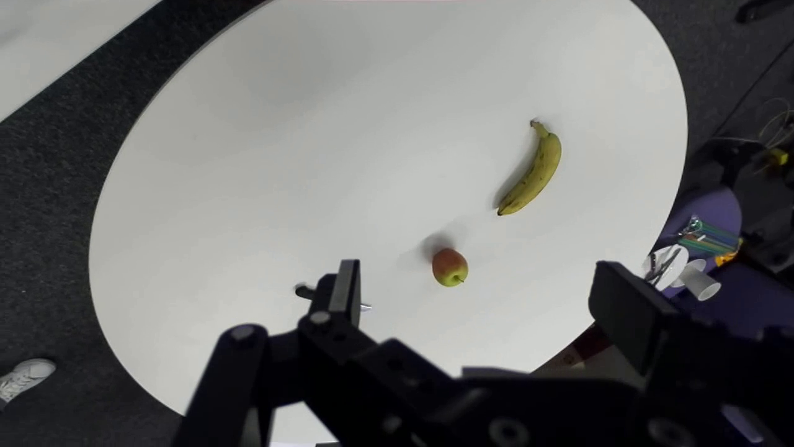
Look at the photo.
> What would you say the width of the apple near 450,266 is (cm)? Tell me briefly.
It's about 6.6 cm across.
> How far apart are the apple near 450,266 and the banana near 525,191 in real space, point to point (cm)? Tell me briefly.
I'd say 19.1 cm.
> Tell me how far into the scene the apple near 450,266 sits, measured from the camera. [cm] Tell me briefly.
About 79.2 cm from the camera.
